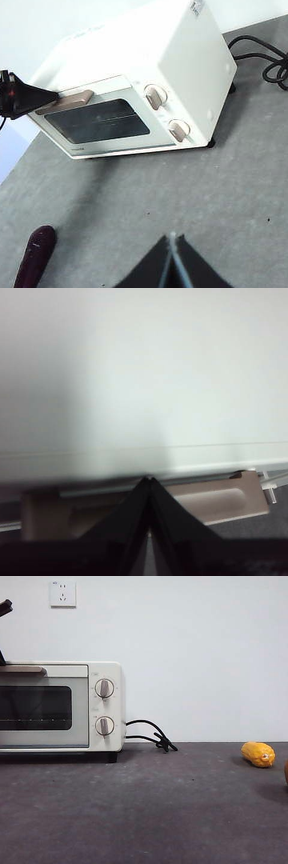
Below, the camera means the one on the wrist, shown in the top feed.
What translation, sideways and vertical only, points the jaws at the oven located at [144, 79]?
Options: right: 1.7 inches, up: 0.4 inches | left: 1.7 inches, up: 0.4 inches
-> left: 1.7 inches, up: 0.4 inches
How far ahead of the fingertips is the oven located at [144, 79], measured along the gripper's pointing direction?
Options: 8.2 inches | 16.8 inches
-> 16.8 inches
